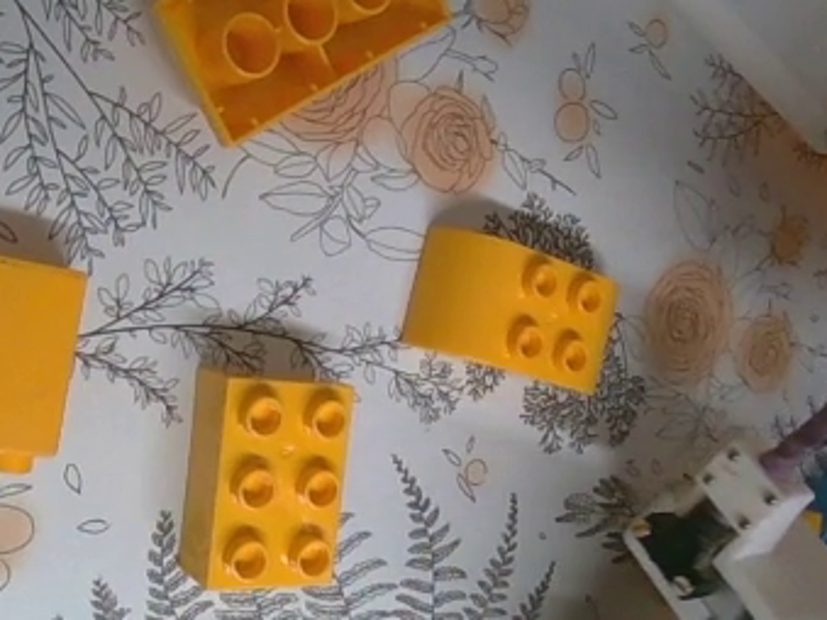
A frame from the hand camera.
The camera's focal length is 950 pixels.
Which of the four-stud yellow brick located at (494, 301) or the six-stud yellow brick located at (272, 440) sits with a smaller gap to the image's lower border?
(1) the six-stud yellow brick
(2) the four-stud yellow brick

1

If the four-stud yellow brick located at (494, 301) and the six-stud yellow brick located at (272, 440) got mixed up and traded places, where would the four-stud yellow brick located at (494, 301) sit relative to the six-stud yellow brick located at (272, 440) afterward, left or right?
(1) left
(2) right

1

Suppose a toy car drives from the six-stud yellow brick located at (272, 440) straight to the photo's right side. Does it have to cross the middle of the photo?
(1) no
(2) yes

2

